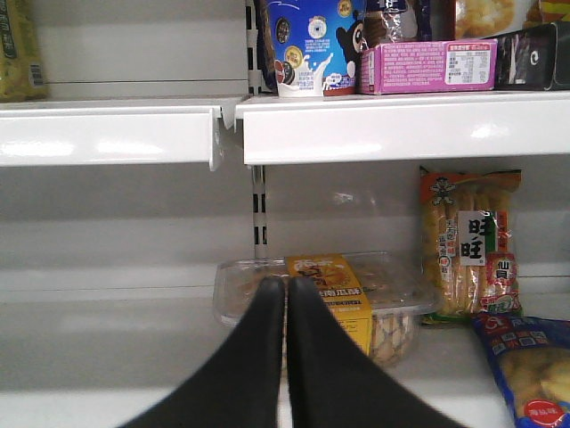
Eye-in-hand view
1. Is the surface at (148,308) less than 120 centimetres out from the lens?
Yes.
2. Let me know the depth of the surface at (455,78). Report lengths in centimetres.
32 centimetres.
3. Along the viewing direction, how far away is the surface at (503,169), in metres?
0.62 metres.
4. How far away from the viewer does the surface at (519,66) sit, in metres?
0.30 metres.
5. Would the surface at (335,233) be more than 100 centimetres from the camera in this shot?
No.
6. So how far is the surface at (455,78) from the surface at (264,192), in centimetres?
36 centimetres.
